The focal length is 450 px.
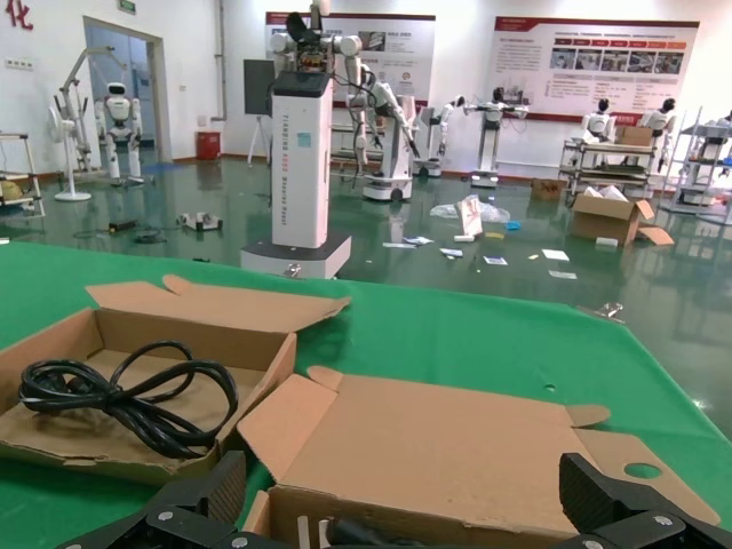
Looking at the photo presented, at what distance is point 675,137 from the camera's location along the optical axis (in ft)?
19.285

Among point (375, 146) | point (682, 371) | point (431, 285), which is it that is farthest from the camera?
point (375, 146)

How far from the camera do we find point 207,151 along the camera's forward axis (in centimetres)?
705.8

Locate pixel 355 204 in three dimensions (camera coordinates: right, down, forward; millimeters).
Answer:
(-162, -886, 5455)

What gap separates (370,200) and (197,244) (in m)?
2.588

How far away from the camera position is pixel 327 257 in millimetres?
2562

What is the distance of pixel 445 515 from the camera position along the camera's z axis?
10.91 inches

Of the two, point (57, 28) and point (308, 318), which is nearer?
point (308, 318)

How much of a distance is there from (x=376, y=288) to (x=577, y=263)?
11.511 ft

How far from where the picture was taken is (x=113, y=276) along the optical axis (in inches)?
29.89

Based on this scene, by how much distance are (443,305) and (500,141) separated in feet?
20.846

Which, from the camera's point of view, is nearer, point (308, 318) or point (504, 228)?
point (308, 318)

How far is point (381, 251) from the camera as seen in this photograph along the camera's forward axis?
3774 millimetres

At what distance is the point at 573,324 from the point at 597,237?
4.430 meters

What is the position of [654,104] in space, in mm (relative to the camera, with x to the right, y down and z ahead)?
(3862, -2328, 5977)

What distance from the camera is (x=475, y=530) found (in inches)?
10.71

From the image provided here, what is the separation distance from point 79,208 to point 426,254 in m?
3.547

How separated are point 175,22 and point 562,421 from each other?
24.700ft

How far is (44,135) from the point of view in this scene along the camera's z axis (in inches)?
197.51

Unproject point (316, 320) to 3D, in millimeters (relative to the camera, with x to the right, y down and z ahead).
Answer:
(-62, 52, 530)

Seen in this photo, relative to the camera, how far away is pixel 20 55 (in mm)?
4664

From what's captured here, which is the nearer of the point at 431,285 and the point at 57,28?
the point at 431,285

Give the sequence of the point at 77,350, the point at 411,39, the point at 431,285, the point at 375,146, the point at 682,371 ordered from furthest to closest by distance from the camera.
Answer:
the point at 411,39 → the point at 375,146 → the point at 431,285 → the point at 682,371 → the point at 77,350
